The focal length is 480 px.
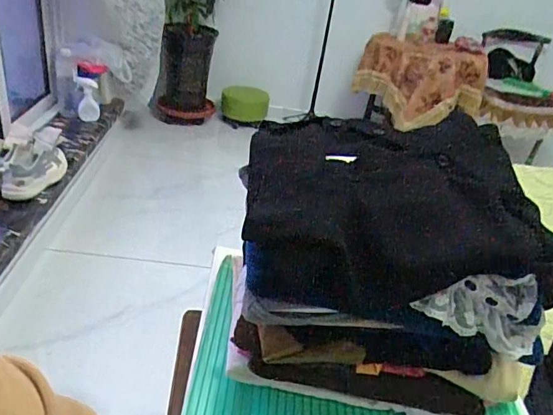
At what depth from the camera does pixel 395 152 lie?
528 millimetres

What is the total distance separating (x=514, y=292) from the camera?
1.503ft

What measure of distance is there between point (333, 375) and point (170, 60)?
196.1 centimetres

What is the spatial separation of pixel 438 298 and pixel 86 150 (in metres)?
1.42

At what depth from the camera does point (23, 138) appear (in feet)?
4.41

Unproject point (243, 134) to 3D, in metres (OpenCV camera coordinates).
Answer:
(-0.142, -0.309, 2.017)

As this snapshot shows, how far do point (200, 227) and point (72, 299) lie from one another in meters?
0.51

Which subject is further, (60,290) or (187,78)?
(187,78)

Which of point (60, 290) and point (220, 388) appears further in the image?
point (60, 290)

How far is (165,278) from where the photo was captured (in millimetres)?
1580

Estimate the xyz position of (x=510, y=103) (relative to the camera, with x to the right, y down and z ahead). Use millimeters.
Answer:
(979, -436, 2082)

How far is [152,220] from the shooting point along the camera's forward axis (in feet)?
6.01

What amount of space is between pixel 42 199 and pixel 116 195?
0.51 meters

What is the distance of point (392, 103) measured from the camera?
2.14 meters

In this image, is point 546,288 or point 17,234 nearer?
point 546,288

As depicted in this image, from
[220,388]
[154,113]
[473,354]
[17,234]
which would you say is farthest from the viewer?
[154,113]

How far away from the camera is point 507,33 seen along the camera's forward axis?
1965mm

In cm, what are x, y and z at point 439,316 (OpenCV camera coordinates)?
(15.3, 10.2, 46.0)

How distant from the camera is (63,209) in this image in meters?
1.87

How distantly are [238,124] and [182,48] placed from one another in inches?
15.89

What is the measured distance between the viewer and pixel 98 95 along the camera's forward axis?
166.4 centimetres

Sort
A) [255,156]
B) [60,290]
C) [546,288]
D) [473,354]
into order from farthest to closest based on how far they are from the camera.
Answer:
[60,290] > [255,156] > [473,354] > [546,288]

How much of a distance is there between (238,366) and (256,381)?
0.03 meters
